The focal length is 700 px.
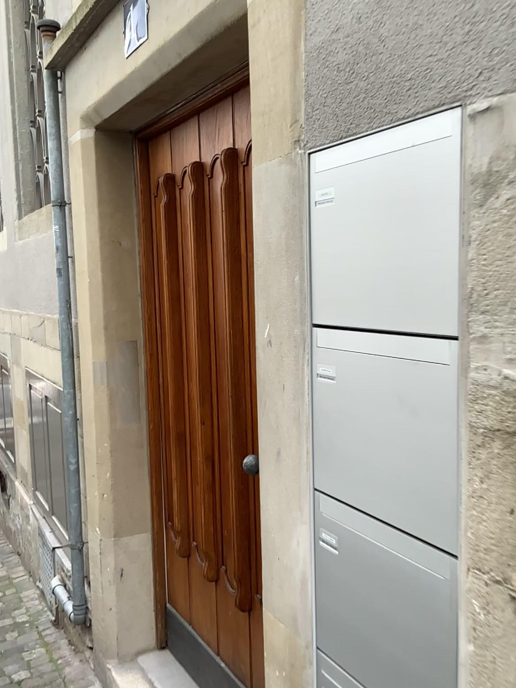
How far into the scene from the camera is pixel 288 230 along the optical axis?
1.37 m

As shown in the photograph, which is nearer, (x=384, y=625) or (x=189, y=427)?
(x=384, y=625)

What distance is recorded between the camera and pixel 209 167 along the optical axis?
2242 millimetres

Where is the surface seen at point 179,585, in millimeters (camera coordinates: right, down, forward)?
(-309, 960, 2786)

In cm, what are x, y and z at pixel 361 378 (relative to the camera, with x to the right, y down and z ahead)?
(18, 6, 120)

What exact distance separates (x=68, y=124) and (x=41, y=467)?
8.30ft

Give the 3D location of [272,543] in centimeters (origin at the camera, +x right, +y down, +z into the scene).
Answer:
(3, 43, 150)

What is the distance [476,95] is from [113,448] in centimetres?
222

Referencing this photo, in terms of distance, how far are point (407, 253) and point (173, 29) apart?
1.09 m

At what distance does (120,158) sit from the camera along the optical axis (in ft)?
8.99

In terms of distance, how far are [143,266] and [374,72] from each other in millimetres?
1746

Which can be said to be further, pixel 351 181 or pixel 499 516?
pixel 351 181

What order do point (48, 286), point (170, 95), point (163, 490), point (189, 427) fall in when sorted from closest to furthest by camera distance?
point (170, 95) → point (189, 427) → point (163, 490) → point (48, 286)

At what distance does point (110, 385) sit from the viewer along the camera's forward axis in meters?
2.83

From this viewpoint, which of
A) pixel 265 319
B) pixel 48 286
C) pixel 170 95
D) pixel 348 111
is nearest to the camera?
pixel 348 111

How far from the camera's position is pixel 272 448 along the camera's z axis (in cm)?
147

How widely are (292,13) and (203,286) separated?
1135mm

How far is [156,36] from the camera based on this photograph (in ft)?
6.27

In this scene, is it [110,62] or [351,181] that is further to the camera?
[110,62]

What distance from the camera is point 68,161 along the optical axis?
9.27 feet

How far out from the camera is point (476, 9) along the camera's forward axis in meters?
0.91

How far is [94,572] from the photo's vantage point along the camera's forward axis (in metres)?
2.94

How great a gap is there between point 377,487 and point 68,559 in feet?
8.50
